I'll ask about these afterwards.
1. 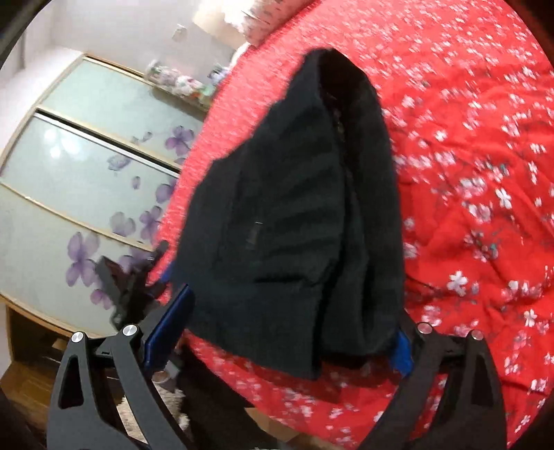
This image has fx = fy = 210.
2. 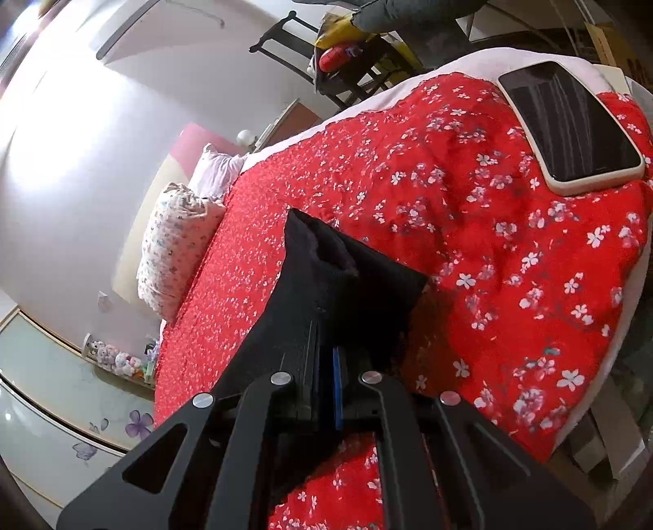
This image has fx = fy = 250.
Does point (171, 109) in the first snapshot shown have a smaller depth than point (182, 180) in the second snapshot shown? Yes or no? no
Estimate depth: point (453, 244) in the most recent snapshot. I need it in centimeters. about 13 cm
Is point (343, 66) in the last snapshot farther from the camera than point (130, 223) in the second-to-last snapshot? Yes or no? no
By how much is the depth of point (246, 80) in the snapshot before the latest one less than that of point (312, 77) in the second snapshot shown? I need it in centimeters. 60 cm
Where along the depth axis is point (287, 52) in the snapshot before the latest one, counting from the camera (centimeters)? about 45 cm
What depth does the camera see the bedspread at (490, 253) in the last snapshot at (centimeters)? about 11 cm
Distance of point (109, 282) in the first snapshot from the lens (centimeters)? about 24 cm
